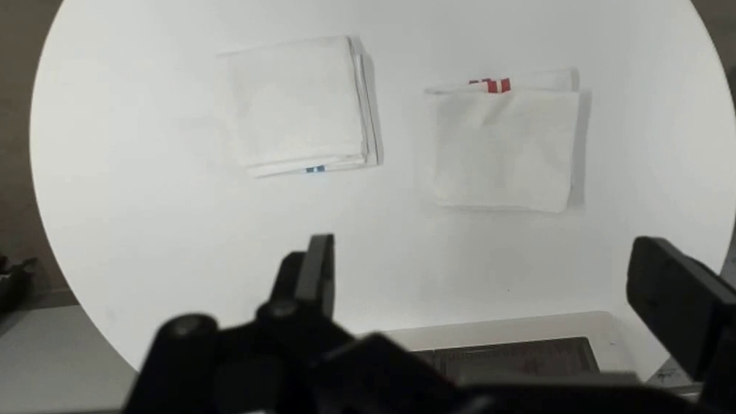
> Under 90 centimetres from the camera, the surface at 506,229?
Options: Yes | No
Yes
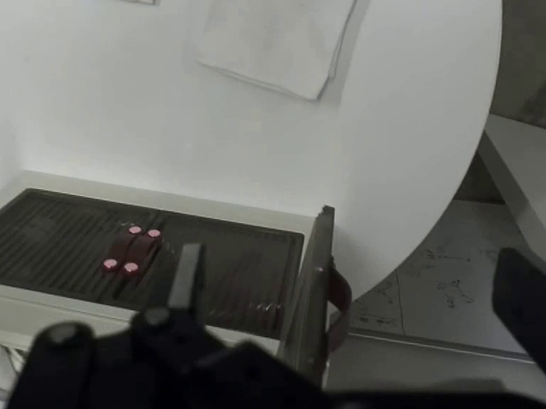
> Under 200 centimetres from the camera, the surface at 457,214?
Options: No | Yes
Yes
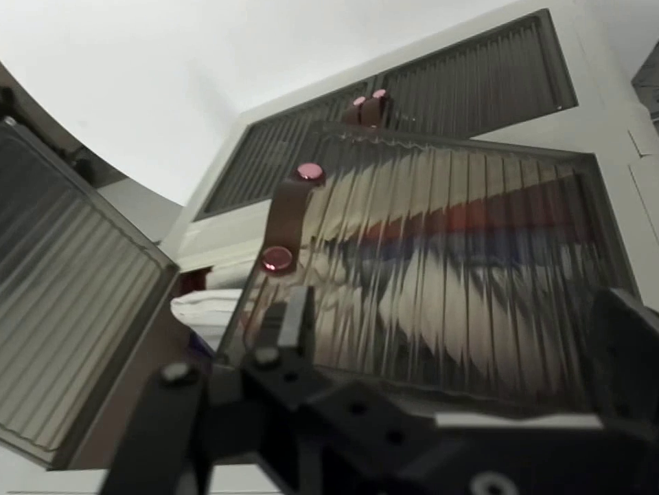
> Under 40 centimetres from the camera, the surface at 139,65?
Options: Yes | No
No
